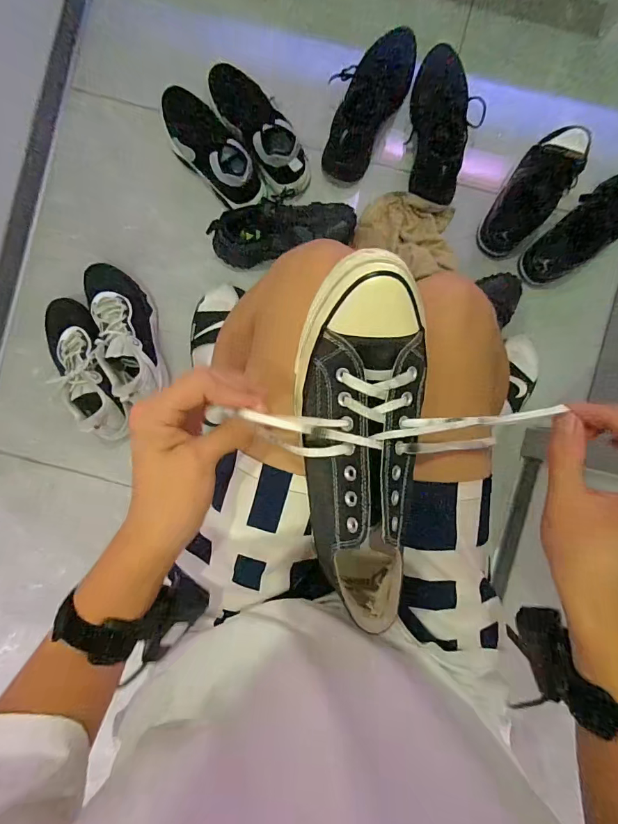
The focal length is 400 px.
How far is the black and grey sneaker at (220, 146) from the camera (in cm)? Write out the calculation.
Edges: (162, 94), (257, 203)
Real size across the line of sight ≈ 29.0 cm
Size in pixels = √((257 - 162)² + (203 - 94)²) = 145 px
Distance = focal length × real size / size in pixels = 400 × 29.0 / 145 = 80.0 cm
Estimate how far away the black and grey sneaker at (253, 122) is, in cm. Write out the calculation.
Edges: (215, 64), (304, 191)
Real size across the line of sight ≈ 31.5 cm
Size in pixels = √((304 - 215)² + (191 - 64)²) = 155 px
Distance = focal length × real size / size in pixels = 400 × 31.5 / 155 = 81.3 cm
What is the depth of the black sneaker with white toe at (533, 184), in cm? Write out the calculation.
Edges: (585, 127), (481, 252)
Real size across the line of sight ≈ 31.6 cm
Size in pixels = √((585 - 481)² + (252 - 127)²) = 163 px
Distance = focal length × real size / size in pixels = 400 × 31.6 / 163 = 77.5 cm
